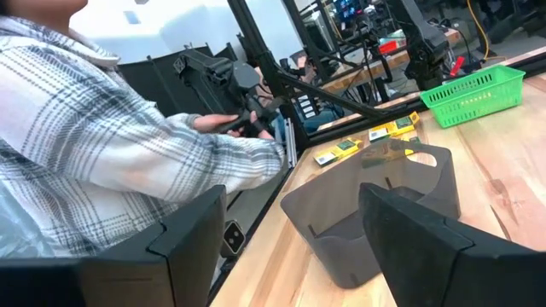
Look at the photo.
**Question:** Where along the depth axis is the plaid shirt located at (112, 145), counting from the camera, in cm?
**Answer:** Maybe 36 centimeters.

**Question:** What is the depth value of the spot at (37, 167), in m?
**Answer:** 0.41 meters from the camera.

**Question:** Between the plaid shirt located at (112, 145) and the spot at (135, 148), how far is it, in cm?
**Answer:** Estimated: 3 centimeters.

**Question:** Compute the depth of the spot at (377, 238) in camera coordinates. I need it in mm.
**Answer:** Depth: 97 millimeters.

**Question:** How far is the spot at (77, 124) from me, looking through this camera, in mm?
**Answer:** The camera is 355 millimeters from the spot at (77, 124).

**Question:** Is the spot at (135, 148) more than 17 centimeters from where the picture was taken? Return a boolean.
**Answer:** true

